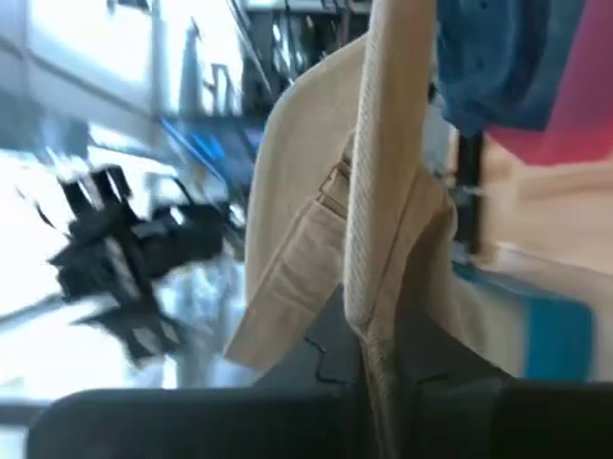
Find the real distance, not the image one, between the point at column 552, row 28 and the point at column 45, row 139. [metres] A rough figure will do.
2.8 meters.
Which is at a greater distance from the camera, the point at column 282, row 45 or the point at column 510, row 338?
The point at column 282, row 45.
I'm trying to figure out if the point at column 552, row 28 or the point at column 58, row 376 is closer to the camera. Which?
The point at column 552, row 28.
Depth of the point at column 45, row 139 from the viewer (metres)? A rough figure will do.
2.5 meters.
